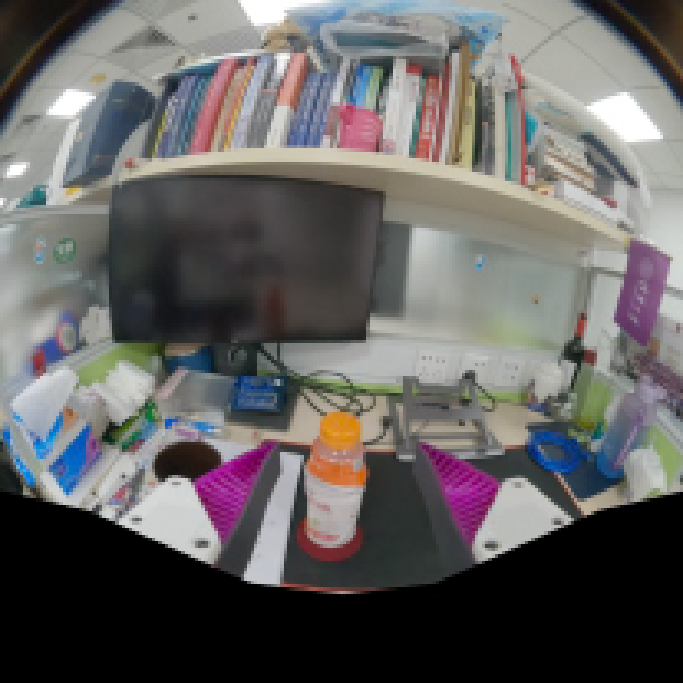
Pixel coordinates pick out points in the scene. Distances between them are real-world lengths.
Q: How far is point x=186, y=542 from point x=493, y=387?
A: About 799 mm.
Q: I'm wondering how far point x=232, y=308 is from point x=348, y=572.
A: Close to 486 mm.
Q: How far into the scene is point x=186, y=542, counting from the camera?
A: Approximately 57 mm.
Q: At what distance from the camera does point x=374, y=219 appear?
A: Roughly 540 mm.
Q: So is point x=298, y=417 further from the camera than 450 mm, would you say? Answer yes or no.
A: Yes.
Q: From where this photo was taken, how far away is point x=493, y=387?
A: Somewhere near 707 mm.
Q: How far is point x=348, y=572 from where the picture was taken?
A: Maybe 270 mm.
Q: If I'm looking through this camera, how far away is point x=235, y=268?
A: 501 mm or so.
